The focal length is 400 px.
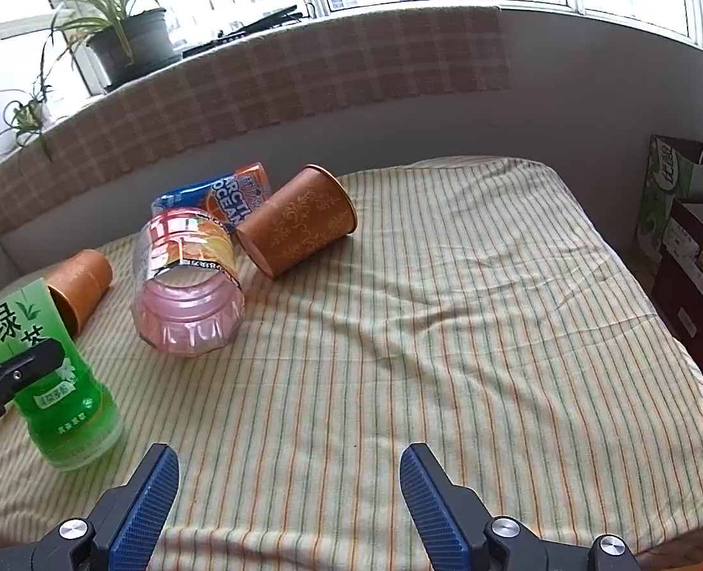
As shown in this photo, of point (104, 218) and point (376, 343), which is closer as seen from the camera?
point (376, 343)

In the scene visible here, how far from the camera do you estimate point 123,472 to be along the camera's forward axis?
20.0 centimetres

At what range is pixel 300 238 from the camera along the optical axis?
0.309 m

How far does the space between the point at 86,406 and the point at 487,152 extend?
56.9 cm

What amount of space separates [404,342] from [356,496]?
0.102 metres

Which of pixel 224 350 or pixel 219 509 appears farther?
pixel 224 350

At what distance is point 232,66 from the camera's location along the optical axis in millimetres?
453

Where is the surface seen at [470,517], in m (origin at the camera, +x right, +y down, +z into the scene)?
(0.028, 0.050, 0.074)

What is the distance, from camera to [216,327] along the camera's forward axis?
0.866ft

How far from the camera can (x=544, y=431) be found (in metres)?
0.182

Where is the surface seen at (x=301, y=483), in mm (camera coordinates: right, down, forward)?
(-24, 101, 185)

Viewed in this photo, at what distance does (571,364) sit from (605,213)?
0.544 m

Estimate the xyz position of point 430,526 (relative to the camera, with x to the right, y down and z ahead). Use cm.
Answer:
(2.1, 5.7, 8.2)

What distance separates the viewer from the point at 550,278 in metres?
0.269

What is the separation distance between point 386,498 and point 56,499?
0.725 ft

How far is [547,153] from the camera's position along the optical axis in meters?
0.540

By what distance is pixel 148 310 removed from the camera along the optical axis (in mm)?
234

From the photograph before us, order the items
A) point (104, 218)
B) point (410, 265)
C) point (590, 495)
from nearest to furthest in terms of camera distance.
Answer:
point (590, 495) → point (410, 265) → point (104, 218)

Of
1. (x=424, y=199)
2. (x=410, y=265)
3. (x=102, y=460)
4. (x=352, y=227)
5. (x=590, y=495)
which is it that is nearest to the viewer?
(x=590, y=495)

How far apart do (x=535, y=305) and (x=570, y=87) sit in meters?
0.436

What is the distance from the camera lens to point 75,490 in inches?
7.47

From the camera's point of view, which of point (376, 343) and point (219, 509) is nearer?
point (219, 509)

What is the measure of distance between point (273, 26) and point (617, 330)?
2.830ft
